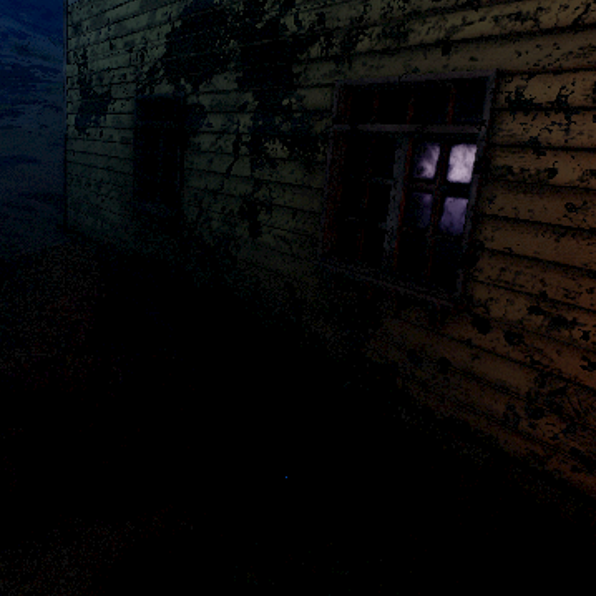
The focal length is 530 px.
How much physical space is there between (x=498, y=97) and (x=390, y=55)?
0.97m

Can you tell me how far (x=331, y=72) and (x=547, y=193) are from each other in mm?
2082

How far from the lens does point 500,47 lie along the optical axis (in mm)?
3161

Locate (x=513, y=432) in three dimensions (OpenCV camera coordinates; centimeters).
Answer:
(134, 82, 340)

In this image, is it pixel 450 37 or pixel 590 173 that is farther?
pixel 450 37

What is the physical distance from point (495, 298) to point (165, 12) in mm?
5418

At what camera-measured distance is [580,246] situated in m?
2.96

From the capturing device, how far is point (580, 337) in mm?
3013

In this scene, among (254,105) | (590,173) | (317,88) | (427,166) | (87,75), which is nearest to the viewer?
(590,173)

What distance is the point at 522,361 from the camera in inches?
129

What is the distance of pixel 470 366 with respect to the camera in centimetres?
357

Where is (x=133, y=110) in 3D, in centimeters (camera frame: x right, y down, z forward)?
(-230, -266, 723)

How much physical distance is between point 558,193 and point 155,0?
574cm

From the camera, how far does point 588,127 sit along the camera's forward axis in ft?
9.34

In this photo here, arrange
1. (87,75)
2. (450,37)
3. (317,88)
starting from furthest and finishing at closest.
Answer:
(87,75) > (317,88) > (450,37)

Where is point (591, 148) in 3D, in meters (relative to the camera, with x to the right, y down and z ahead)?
(1.57, -0.81, 2.84)

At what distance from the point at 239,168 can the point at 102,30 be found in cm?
449

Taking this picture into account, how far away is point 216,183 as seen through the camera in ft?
18.9

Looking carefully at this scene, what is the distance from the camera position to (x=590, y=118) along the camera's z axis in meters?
2.84

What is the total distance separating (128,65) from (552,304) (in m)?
6.54

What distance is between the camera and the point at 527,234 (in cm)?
318

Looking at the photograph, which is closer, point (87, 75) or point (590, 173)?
point (590, 173)

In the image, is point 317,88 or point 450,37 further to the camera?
point 317,88
